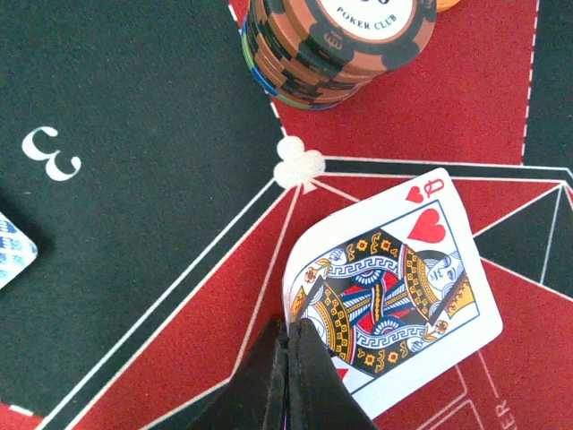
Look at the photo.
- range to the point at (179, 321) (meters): 0.091
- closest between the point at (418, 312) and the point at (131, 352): point at (131, 352)
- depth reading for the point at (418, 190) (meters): 0.113
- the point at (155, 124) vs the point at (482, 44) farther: point at (482, 44)
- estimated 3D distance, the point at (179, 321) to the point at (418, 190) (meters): 0.082
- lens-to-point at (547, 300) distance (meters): 0.130
